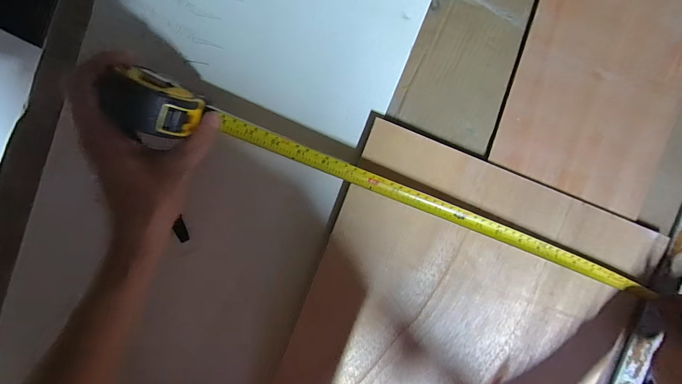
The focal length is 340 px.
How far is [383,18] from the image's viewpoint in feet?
1.084

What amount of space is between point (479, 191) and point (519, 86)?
0.386ft

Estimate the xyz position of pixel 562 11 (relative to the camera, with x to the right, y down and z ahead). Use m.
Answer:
(0.230, -0.187, 0.351)

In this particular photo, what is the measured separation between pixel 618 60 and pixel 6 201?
2.100ft

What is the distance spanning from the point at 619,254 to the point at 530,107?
209mm

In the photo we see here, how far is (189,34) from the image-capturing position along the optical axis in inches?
12.68

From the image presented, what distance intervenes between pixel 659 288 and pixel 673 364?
0.100 m

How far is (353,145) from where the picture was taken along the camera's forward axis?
1.164 feet

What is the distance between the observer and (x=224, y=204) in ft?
1.209

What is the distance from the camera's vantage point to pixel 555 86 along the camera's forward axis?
358 millimetres

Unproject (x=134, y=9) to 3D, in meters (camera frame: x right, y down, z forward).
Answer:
(-0.188, -0.167, 0.311)

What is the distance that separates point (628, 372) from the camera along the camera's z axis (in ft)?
1.438

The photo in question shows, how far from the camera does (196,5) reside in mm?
318

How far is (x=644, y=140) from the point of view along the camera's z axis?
38.3cm

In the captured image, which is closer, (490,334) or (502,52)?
(502,52)

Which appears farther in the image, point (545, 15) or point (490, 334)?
point (490, 334)

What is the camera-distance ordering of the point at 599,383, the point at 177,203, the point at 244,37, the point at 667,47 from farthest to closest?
the point at 599,383 > the point at 667,47 > the point at 244,37 > the point at 177,203

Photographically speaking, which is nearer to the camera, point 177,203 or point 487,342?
point 177,203

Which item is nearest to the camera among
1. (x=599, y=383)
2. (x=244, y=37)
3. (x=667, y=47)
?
(x=244, y=37)

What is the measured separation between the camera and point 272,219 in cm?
37.1

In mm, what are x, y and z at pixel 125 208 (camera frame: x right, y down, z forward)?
(-160, 12, 253)

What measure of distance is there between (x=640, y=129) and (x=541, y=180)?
130 millimetres

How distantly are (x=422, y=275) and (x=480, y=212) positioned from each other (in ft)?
0.311
